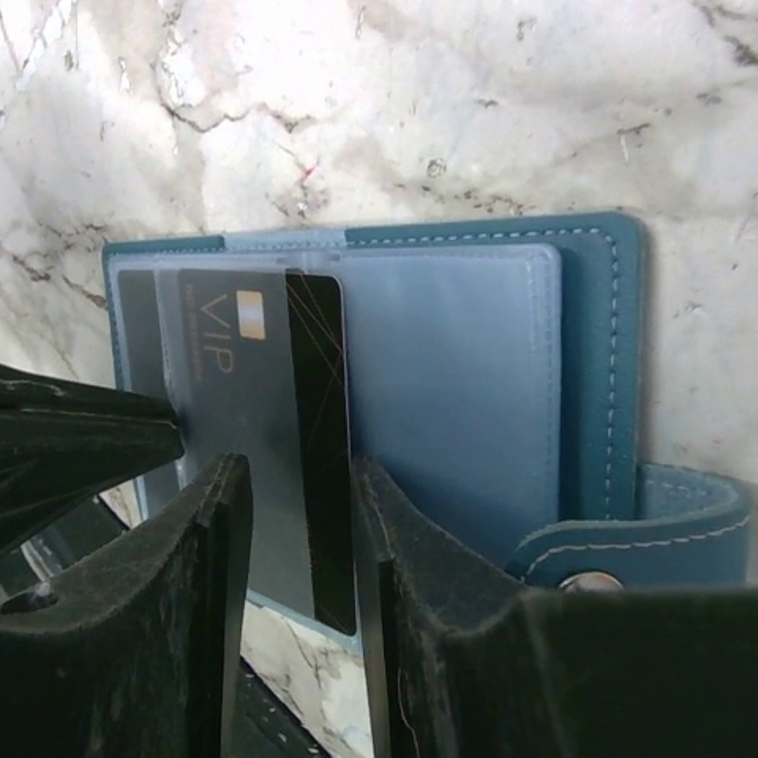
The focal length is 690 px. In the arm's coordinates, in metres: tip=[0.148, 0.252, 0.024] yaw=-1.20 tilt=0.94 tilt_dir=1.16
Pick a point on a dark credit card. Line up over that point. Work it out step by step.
Dark credit card: at (267, 409)
Spot straight below the gripper: (325, 460)
Offset right in the picture ~ -0.017 m
Offset up in the picture ~ 0.009 m
Picture right, in the arm's axes = (cos(yaw), sin(yaw)) = (cos(-1.20), sin(-1.20)) = (0.362, -0.932)
Picture up, in the arm's axes = (-sin(yaw), cos(yaw)) = (0.932, 0.362)
Move = offset right * picture right + offset up * picture up = -0.017 * (0.362, -0.932) + 0.009 * (0.932, 0.362) = (0.002, 0.019) m
Target = tip + move = (0.148, 0.252) + (0.002, 0.019) = (0.150, 0.271) m
Length of the move = sqrt(0.002**2 + 0.019**2) = 0.019 m
Already lined up (within 0.02 m)? 0.019 < 0.02, so yes
